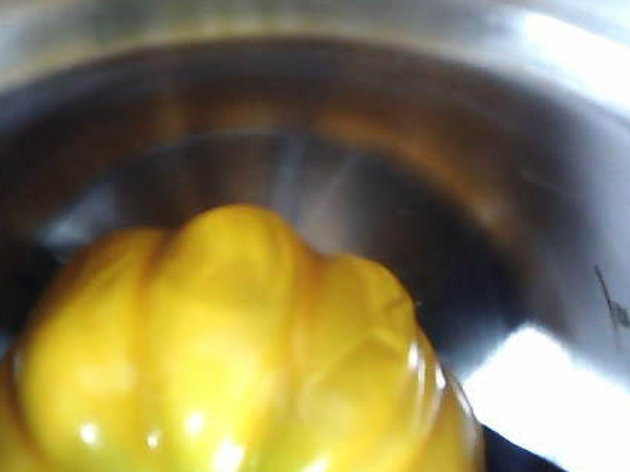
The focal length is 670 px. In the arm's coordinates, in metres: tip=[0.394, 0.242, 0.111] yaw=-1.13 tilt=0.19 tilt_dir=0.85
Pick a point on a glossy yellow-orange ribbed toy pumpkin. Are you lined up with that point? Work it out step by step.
Glossy yellow-orange ribbed toy pumpkin: at (229, 426)
Going straight down, the gripper lands at: (231, 435)
Offset right in the picture ≈ 0.002 m
Offset up in the picture ≈ 0.021 m
Picture right, in the arm's axes = (cos(yaw), sin(yaw)) = (cos(-1.13), sin(-1.13)) = (0.427, -0.904)
Picture up, in the arm's axes = (-sin(yaw), cos(yaw)) = (0.904, 0.427)
Move = offset right × picture right + offset up × picture up = 0.002 × (0.427, -0.904) + 0.021 × (0.904, 0.427) = (0.020, 0.007) m
Goal = tip + move = (0.394, 0.242) + (0.020, 0.007) = (0.414, 0.249) m
Distance to move = √(0.020² + 0.007²) = 0.021 m
Lined up (within 0.02 m)? 0.021 ≥ 0.02, so no
